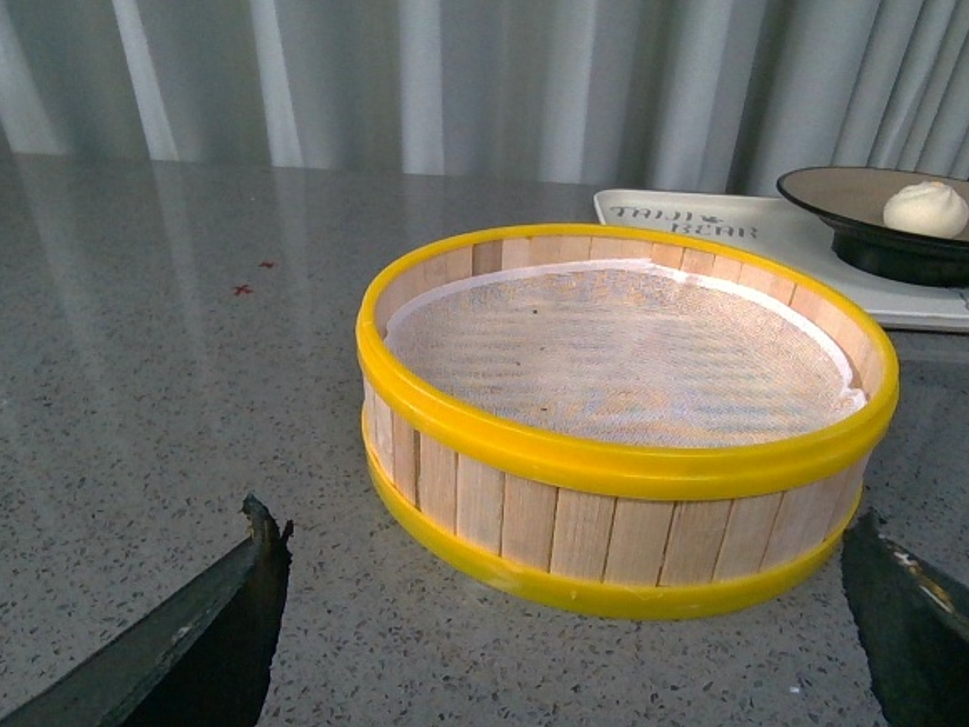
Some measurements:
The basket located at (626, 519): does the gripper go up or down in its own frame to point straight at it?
Move down.
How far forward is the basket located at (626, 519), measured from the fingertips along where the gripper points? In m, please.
Around 0.080 metres to go.
